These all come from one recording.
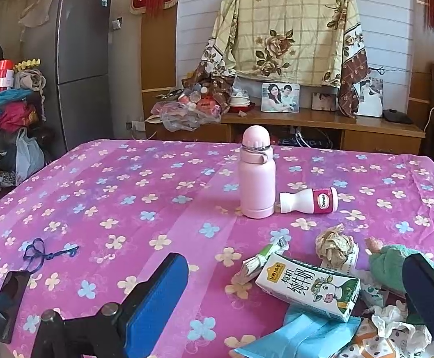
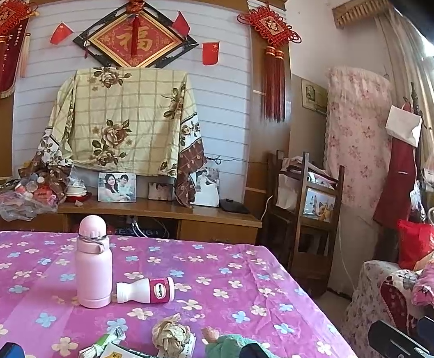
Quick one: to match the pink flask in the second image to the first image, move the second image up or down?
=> Up
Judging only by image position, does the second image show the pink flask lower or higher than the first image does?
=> Lower
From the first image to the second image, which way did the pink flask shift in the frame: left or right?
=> Left
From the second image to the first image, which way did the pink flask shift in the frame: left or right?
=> Right
